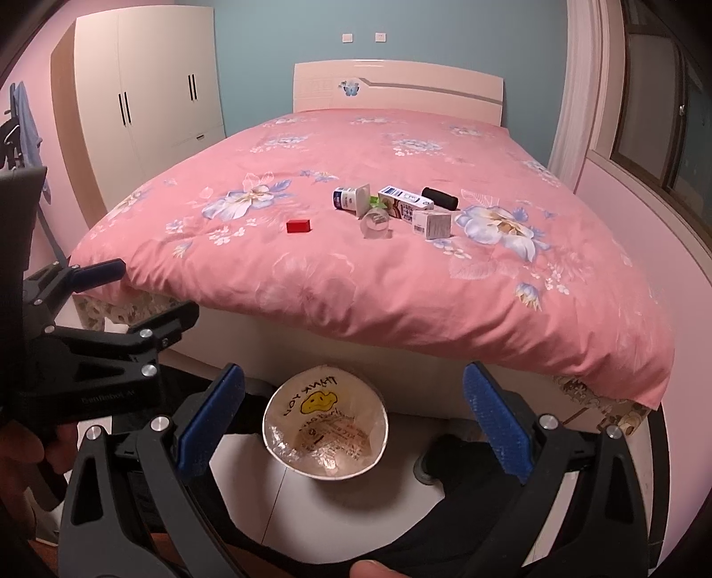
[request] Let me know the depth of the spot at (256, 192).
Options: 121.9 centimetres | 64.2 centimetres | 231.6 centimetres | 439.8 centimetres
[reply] 64.2 centimetres
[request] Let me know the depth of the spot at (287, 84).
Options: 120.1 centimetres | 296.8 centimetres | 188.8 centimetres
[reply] 188.8 centimetres
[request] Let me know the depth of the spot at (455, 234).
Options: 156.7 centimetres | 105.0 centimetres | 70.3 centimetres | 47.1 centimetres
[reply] 47.1 centimetres
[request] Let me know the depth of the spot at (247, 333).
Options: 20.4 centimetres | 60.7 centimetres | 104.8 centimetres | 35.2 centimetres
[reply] 60.7 centimetres
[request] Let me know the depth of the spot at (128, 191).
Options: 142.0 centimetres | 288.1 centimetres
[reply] 142.0 centimetres
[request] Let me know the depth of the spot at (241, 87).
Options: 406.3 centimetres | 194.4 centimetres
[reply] 194.4 centimetres
